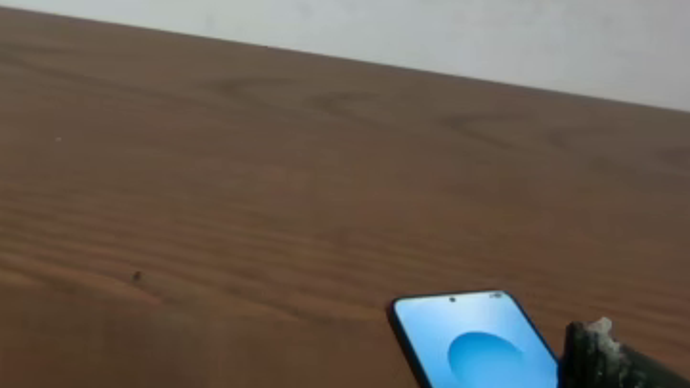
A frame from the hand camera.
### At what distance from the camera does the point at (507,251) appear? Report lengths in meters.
Roughly 0.415 meters.

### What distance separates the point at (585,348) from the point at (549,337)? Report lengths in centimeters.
approx 27.5 centimeters

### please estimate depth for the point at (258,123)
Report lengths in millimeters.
Roughly 480 millimeters.

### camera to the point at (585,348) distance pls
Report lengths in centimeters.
Its depth is about 9.9 centimeters.

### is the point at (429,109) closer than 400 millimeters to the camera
no

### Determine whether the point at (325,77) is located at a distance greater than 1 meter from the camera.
no

